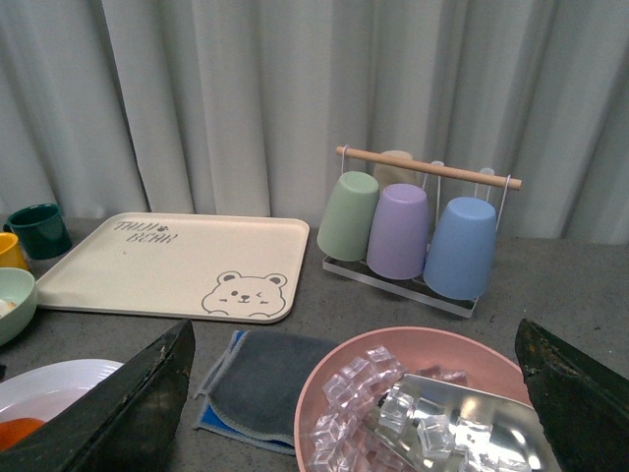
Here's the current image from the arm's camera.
If the gripper were to line up with the purple cup seen at (399, 231), would it shift left or right? My answer: right.
Relative move from jaws to the pink bowl seen at (315, 392)? Use inches. Travel 0.3 inches left, 7.7 inches down and 5.4 inches forward.
Please report the left/right offset of the blue cup seen at (460, 246) from the gripper. Use inches. Just about 6.0 inches right.
fingertips to the purple cup seen at (399, 231), forward component along the tool axis only? Use inches. 13.4 inches ahead.
